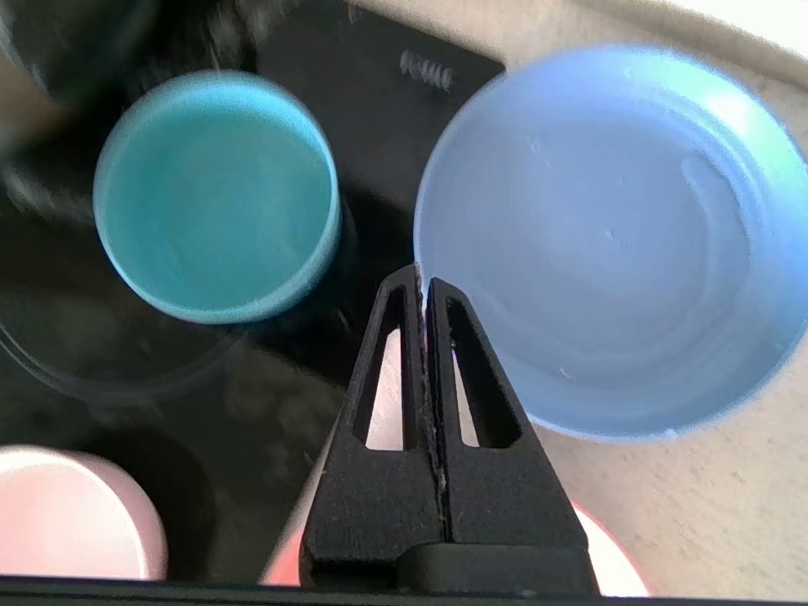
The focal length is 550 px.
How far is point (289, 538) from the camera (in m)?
0.290
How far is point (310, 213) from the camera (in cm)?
29.2
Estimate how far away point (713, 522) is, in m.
0.279
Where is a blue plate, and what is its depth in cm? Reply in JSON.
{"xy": [619, 213], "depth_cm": 29.9}
